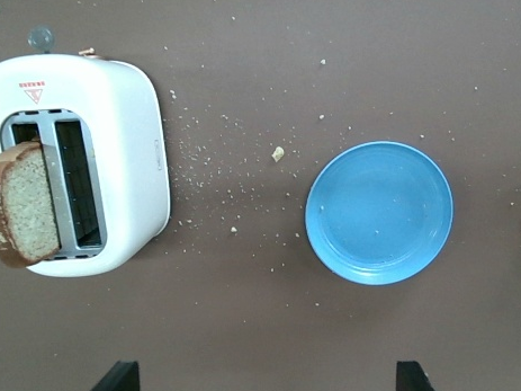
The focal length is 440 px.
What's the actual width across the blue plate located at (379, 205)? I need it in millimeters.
198 mm
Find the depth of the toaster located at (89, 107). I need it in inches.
16.1 in
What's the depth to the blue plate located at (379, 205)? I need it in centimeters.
59.6 cm
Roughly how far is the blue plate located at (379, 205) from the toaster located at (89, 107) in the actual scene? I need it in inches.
14.7 in
